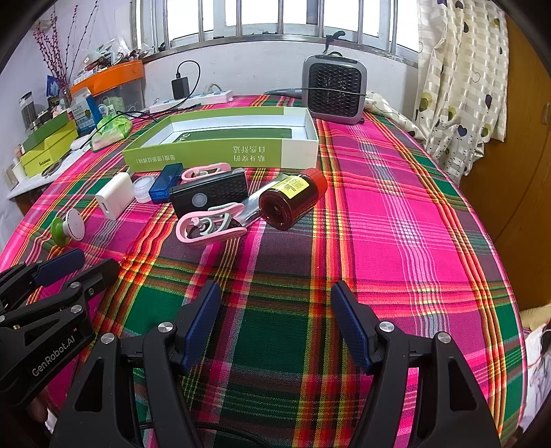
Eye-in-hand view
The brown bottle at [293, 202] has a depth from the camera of 14.0 cm.
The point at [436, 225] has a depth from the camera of 16.2 cm.
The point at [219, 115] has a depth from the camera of 30.3 cm.
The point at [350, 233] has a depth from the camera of 15.5 cm.
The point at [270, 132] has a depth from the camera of 29.2 cm.
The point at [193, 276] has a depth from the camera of 13.0 cm.
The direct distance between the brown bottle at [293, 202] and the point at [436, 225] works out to 14.7 cm.
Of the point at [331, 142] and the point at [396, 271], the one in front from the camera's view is the point at [396, 271].
